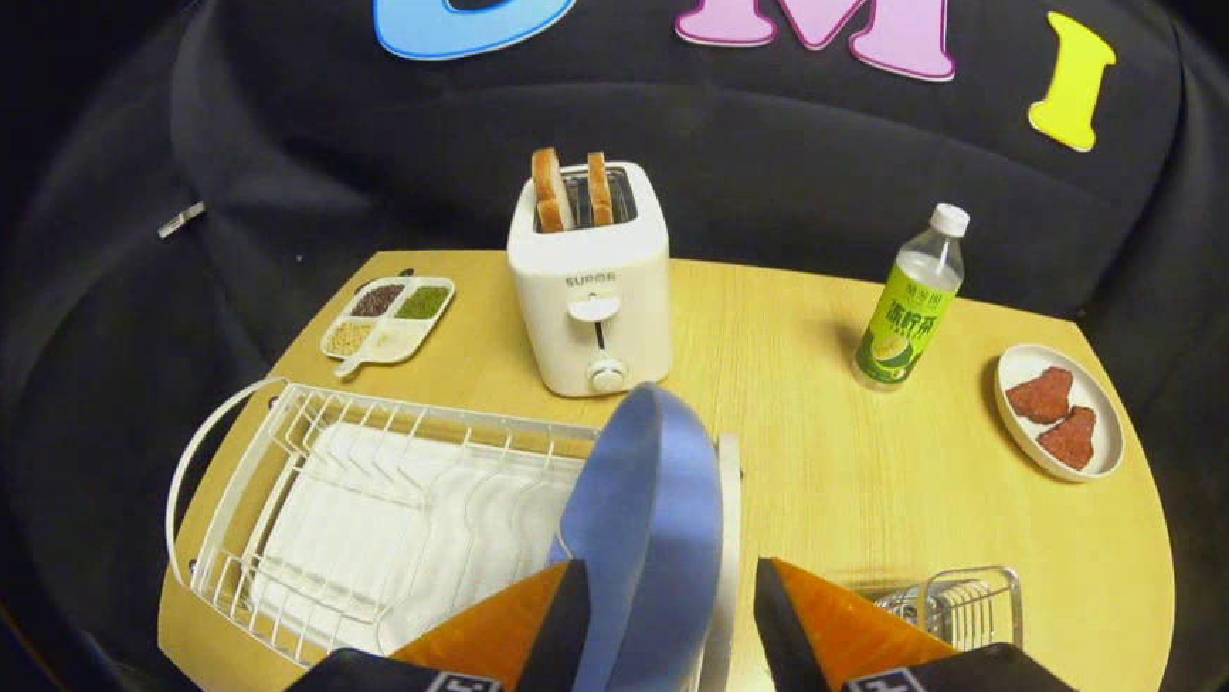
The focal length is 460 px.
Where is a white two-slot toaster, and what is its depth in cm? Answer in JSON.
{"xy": [588, 271], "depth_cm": 30.4}
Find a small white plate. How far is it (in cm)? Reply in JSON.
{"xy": [1029, 359], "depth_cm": 44.3}
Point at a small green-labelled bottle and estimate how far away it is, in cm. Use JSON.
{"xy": [929, 260], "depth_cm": 32.4}
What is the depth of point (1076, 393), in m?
0.414
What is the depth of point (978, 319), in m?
0.514
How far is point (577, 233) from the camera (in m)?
0.318
